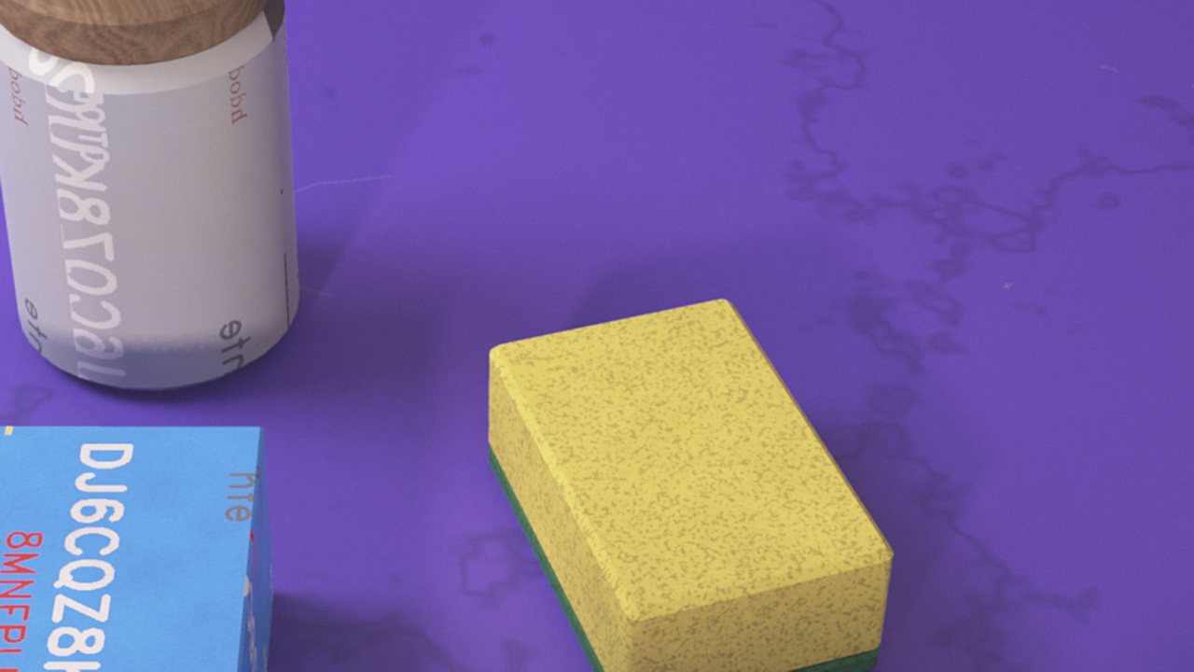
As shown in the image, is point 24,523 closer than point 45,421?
Yes

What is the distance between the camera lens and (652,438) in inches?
25.39

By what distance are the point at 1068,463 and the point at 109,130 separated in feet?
0.870

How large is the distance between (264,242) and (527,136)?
0.138 meters

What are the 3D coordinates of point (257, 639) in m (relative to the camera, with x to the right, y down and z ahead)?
(-0.078, 0.070, 0.605)

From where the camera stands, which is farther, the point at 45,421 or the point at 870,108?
the point at 870,108

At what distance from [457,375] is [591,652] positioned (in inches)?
4.53

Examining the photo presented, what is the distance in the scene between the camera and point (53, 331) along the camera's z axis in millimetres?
702

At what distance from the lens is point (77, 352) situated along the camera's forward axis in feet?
2.300

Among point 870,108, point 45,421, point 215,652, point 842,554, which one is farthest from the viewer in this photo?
point 870,108

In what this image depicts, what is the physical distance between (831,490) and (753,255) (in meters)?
0.150

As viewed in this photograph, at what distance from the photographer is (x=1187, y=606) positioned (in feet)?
2.171

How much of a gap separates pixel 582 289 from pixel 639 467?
0.126 metres

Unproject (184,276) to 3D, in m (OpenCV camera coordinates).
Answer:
(-0.107, -0.015, 0.684)

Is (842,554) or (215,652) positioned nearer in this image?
(215,652)

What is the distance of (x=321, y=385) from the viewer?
0.717m

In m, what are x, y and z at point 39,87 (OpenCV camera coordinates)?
(-0.137, -0.061, 0.649)

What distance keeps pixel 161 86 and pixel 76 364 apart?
0.313 feet

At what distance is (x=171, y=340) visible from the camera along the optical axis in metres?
0.695

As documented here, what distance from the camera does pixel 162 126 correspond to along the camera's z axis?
653mm

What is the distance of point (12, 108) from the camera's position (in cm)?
66.2

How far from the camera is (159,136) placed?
0.655 m

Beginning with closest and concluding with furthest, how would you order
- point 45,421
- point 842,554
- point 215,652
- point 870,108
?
point 215,652 → point 842,554 → point 45,421 → point 870,108
